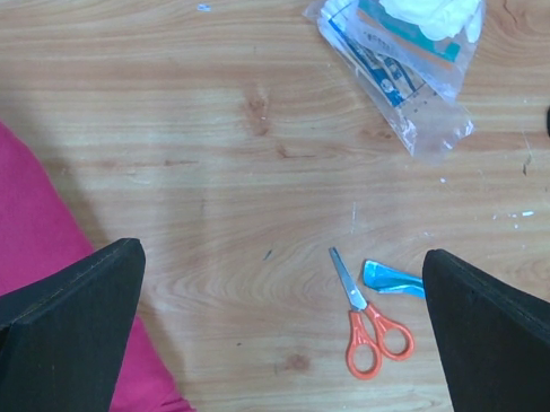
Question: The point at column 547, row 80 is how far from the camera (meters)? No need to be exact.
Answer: 0.36 m

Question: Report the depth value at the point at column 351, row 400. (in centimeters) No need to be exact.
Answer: 33 cm

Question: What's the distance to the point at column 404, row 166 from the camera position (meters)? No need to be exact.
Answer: 0.34 m

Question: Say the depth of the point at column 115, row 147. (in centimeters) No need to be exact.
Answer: 32 cm

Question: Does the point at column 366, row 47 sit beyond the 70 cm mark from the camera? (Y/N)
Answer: N

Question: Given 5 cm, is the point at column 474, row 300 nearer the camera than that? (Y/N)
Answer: N

